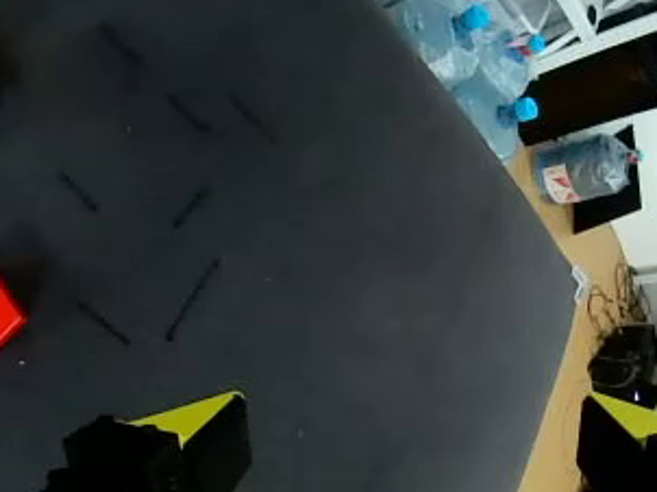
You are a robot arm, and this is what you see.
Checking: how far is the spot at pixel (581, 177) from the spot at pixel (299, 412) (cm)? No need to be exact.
~170 cm
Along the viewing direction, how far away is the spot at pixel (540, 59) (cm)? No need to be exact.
~126 cm
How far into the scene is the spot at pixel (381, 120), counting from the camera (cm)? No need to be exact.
~37 cm
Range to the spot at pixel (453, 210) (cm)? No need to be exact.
~40 cm
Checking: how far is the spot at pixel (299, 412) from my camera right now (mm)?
~291 mm
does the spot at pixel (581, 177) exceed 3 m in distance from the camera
no
